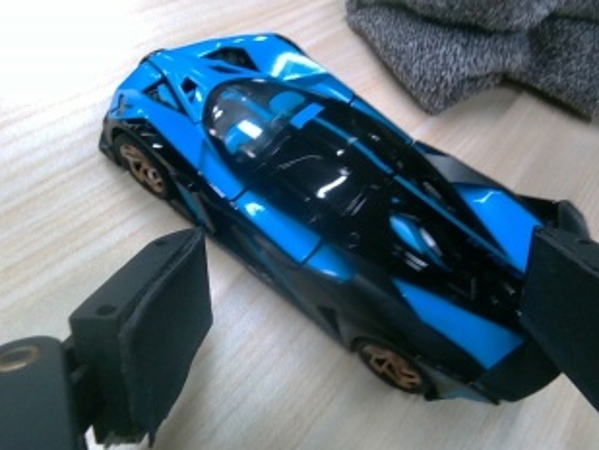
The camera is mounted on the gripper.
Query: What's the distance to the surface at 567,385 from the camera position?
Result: Roughly 5.0 inches.
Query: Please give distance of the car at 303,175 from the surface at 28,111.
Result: Roughly 4.0 inches.
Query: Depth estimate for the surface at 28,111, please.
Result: Roughly 5.6 inches.
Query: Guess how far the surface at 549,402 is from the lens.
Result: Roughly 4.9 inches.
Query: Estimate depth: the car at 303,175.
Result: Roughly 4.0 inches.
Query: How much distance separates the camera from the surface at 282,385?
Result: Roughly 4.5 inches.
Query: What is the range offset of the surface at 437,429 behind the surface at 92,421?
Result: Roughly 2.0 inches.
